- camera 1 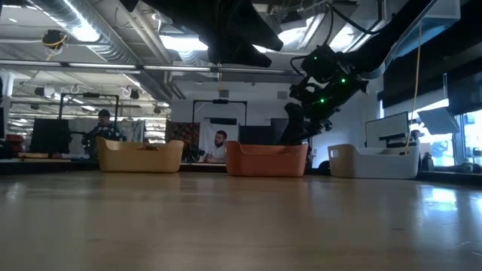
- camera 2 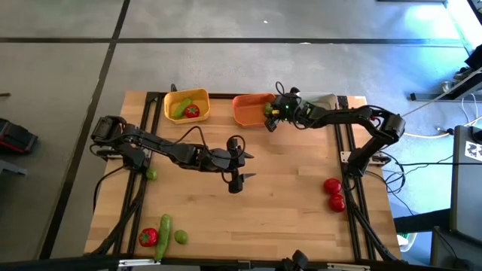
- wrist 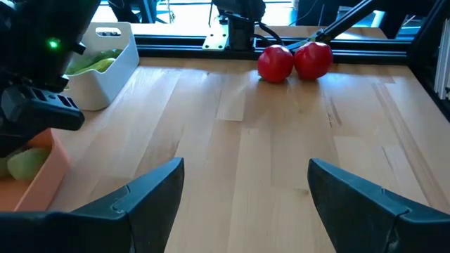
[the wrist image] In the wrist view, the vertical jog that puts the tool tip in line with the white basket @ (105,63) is 2.6 centimeters up.
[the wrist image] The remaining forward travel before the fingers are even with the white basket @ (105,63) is 33.6 centimeters.
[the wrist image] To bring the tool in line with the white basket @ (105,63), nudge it left.
